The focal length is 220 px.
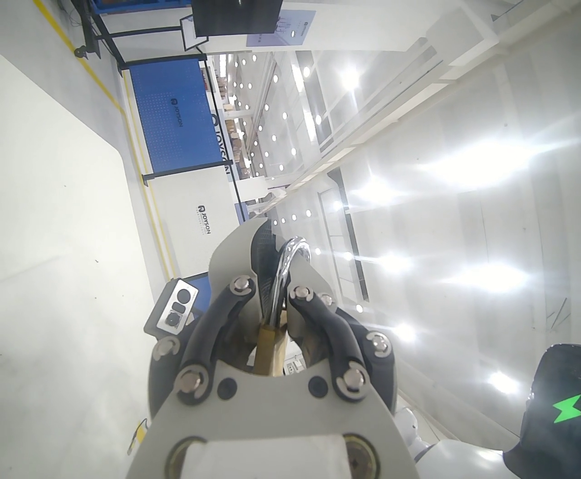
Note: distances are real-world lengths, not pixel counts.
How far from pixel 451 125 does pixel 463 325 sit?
496.0 centimetres

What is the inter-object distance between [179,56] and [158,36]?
366mm

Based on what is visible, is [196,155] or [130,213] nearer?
[130,213]

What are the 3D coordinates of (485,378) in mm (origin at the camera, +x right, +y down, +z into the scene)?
(5290, 3621, 5167)

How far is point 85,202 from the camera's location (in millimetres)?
378

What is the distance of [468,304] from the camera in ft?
17.01

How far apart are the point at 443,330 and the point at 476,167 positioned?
431.2 centimetres

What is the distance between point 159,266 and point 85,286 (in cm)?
276.0

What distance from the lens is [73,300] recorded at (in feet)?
0.98

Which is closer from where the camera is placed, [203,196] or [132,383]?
[132,383]

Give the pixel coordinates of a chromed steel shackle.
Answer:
(279, 281)

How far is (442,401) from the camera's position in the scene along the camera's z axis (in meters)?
6.28

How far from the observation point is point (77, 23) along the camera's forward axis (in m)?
1.67

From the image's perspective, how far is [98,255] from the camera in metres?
0.39

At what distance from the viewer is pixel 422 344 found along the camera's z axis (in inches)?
252.57

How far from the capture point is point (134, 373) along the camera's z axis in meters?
0.42

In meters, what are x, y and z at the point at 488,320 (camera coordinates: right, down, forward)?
(4.952, 1.961, 4.892)
